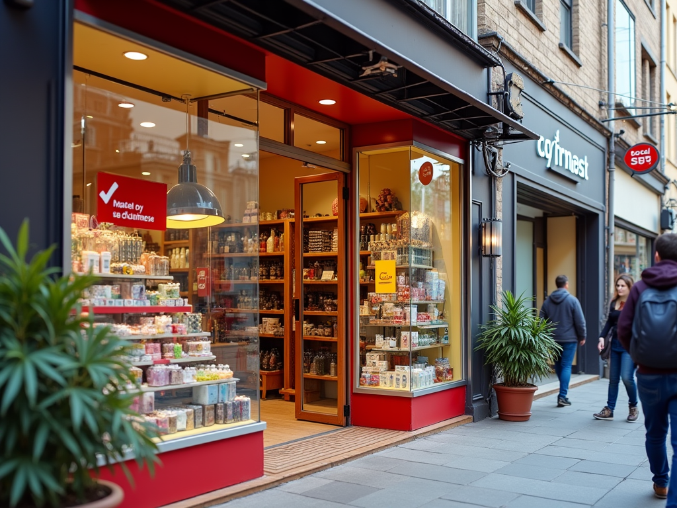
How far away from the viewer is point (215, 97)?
5.41 metres

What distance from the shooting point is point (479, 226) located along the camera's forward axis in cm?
850

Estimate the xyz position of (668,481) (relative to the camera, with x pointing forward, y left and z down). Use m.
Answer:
(5.07, -2.46, 1.70)

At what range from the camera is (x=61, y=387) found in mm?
3043

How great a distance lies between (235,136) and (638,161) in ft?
36.3

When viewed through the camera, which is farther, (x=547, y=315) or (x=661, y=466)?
(x=547, y=315)

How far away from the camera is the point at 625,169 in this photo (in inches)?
583

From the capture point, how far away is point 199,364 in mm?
5234

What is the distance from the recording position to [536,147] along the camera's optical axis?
1021 cm

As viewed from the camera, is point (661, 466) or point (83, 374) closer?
point (83, 374)

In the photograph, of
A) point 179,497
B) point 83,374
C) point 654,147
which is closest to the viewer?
point 83,374

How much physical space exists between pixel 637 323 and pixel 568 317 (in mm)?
4898

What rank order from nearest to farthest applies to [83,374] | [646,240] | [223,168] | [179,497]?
[83,374], [179,497], [223,168], [646,240]

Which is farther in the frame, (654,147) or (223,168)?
(654,147)

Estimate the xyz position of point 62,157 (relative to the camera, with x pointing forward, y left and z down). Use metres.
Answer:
(3.87, 1.57, -0.55)

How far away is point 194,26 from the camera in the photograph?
478 cm

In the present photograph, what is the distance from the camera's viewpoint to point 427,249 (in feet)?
26.1

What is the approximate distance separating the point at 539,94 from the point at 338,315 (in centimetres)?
499

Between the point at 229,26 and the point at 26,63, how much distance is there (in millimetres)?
1520

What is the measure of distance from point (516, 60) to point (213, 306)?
592 centimetres

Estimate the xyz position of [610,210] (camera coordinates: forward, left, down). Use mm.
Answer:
(13508, -5403, -860)

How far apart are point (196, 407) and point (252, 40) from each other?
274cm

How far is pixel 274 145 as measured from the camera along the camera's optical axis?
6.69m
